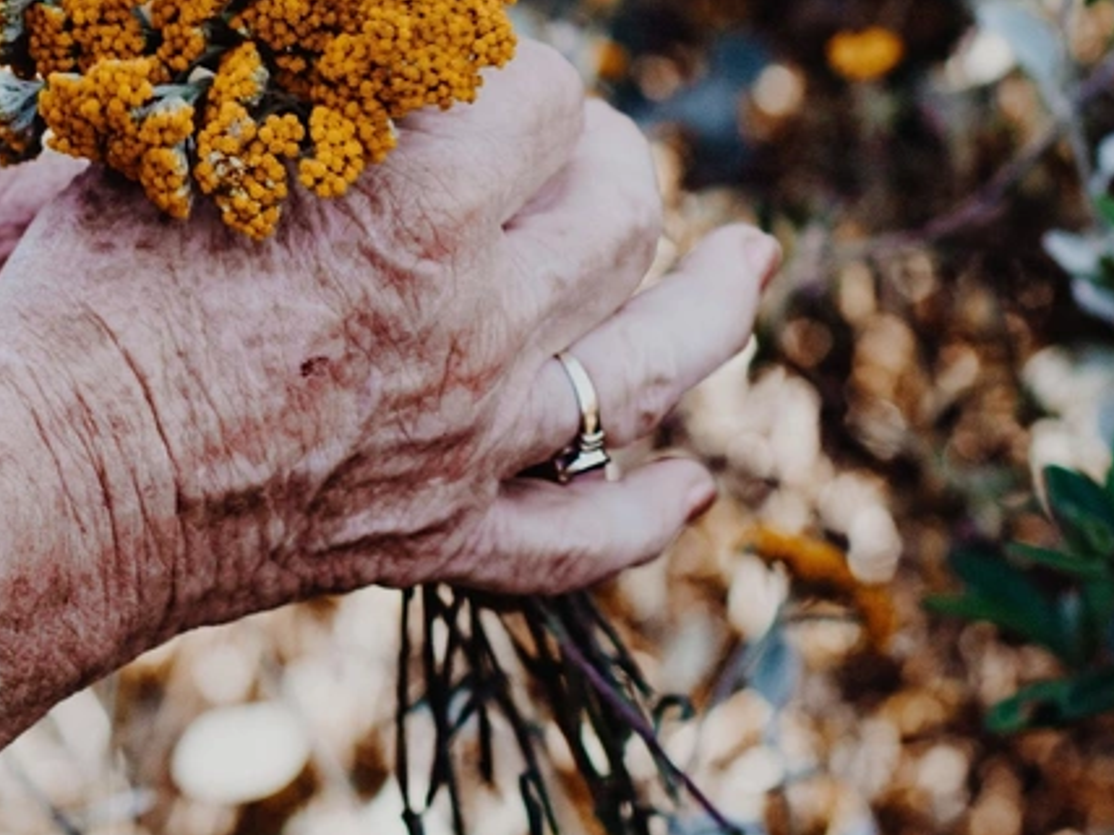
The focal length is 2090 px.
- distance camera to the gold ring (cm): 38.4
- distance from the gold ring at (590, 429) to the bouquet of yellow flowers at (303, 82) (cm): 9.9
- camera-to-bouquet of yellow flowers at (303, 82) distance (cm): 32.2
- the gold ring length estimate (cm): 2.2
